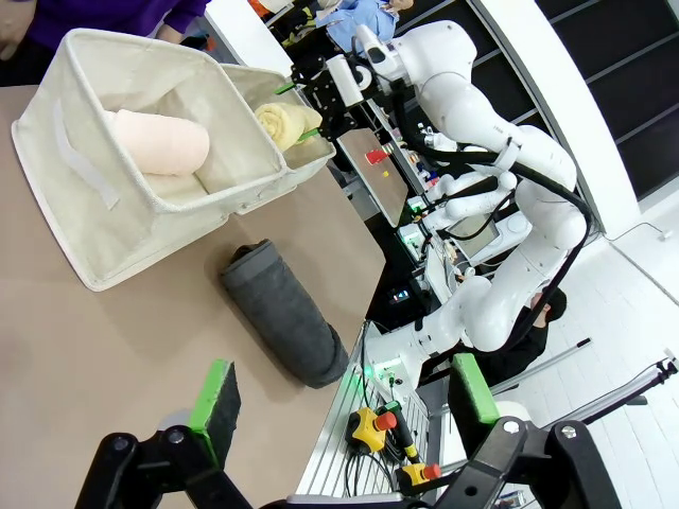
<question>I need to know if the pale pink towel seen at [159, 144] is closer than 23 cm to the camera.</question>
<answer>no</answer>
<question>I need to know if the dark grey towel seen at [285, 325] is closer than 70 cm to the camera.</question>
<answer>yes</answer>
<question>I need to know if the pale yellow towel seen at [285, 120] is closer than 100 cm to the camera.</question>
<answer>yes</answer>
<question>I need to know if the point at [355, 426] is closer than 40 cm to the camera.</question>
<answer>no</answer>
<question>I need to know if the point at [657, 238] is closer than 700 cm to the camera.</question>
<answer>yes</answer>
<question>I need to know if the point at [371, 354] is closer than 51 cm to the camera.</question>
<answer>no</answer>
